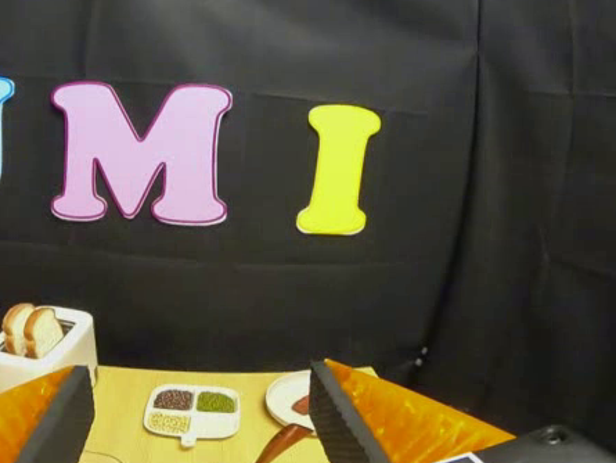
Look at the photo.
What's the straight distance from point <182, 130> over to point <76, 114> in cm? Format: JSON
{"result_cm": 21.8}
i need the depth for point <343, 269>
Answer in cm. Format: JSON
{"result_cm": 102.0}
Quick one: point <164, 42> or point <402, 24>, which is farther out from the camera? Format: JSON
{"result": "point <402, 24>"}
